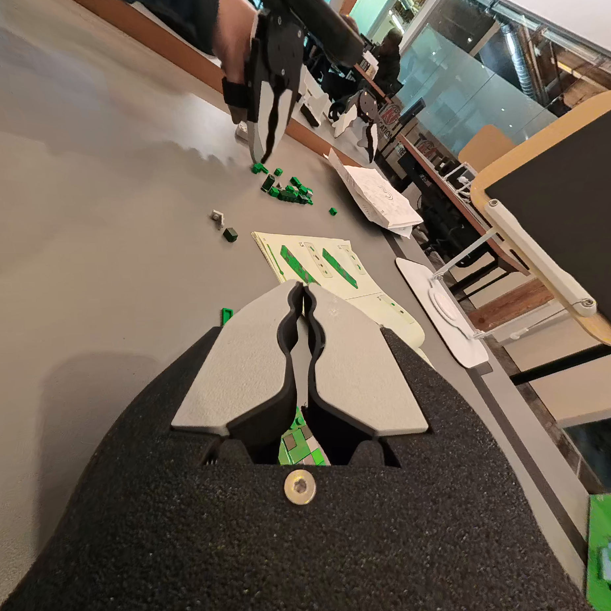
The range from the camera to the surface at x=432, y=128 is 4.28 m.
The camera sees the surface at x=427, y=46 at a depth of 4.34 m.
The picture puts the surface at x=455, y=18 at a depth of 4.04 m.
From the surface at x=4, y=9 to the surface at x=502, y=362 it is 3.71 m.
